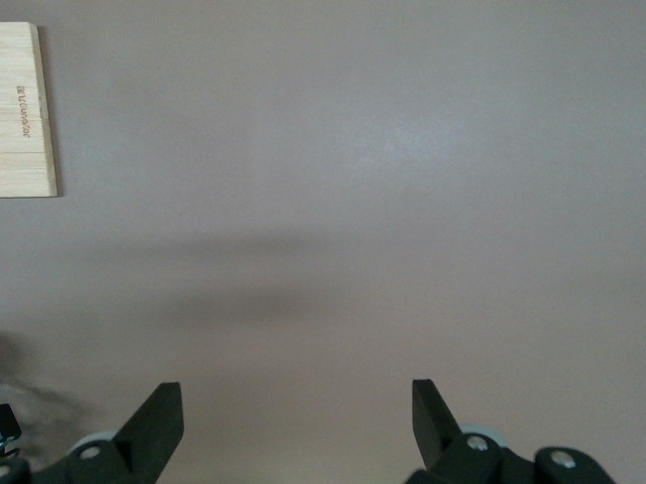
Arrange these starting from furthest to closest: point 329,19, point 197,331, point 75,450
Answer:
point 197,331
point 329,19
point 75,450

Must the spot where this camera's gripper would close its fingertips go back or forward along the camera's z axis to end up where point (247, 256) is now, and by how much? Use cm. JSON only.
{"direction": "forward", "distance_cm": 43.2}

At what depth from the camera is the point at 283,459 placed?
2.113 ft

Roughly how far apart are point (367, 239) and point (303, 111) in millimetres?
210

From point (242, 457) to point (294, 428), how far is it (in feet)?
0.335

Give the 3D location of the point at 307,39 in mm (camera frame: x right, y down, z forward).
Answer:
(-26, -288, 548)

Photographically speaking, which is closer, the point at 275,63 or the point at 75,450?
the point at 75,450

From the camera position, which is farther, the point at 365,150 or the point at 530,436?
the point at 530,436

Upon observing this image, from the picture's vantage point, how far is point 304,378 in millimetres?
622

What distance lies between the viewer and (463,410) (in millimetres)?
625

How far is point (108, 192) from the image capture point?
1.919 feet

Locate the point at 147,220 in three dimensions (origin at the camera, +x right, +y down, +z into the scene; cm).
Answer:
(-26.9, -3.5, 59.0)

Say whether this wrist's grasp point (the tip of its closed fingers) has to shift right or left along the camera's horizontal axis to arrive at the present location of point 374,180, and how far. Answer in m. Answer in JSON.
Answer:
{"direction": "right", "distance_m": 0.084}

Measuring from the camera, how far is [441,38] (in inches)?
21.44

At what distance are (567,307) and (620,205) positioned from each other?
0.555ft

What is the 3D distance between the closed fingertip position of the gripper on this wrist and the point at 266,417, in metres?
0.527

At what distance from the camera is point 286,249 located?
59.3 centimetres

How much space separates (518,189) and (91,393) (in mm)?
745

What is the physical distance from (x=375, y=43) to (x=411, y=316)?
0.403m

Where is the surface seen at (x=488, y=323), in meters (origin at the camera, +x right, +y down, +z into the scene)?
(0.252, 0.124, 0.604)

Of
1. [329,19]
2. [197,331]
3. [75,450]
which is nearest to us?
[75,450]

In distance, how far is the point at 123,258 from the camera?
0.599 m

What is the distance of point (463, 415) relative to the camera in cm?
62.7

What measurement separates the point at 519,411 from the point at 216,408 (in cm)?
49.0

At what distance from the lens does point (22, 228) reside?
1.950 feet

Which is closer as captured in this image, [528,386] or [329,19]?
[329,19]

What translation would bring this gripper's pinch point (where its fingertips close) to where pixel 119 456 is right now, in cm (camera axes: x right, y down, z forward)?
(-4.4, -0.3, -6.1)
